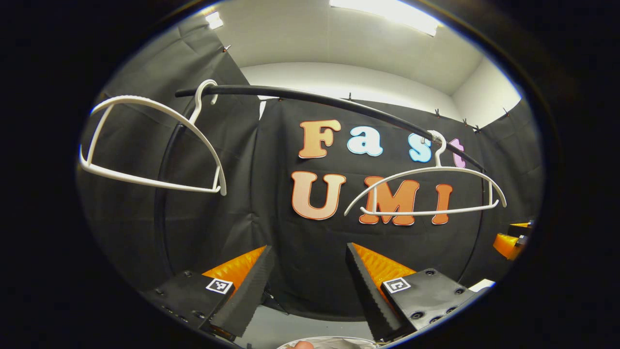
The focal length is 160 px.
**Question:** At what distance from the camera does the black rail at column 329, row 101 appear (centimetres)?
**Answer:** approx. 22.5 centimetres

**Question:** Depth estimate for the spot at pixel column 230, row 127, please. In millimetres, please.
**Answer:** approx. 801 millimetres

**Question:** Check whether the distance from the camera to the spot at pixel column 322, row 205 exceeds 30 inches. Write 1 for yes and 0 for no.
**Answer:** 1

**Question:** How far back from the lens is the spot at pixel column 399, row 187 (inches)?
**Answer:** approx. 33.0 inches

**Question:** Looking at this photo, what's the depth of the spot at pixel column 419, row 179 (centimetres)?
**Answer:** approx. 82.5 centimetres

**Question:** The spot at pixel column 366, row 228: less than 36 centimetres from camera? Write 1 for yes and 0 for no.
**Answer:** 0

